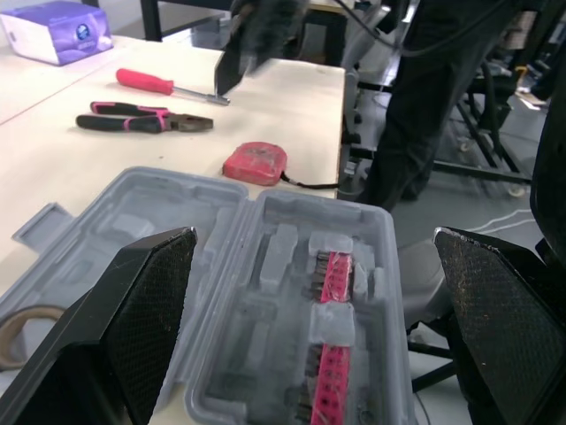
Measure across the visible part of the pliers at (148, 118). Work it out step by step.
Actual size ≈ 15.1 cm
Endpoints: (80, 115), (212, 122)
Apparent size = √((212 - 80)² + (122 - 115)²) = 132 px
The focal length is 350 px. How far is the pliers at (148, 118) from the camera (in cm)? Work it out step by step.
Distance = focal length × actual size / apparent size = 350 × 15.1 / 132 = 40.0 cm
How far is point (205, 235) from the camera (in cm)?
28.2
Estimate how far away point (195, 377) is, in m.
0.187
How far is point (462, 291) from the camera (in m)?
0.089
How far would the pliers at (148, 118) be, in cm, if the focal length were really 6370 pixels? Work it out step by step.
Distance = focal length × actual size / apparent size = 6370 × 15.1 / 132 = 728.7 cm
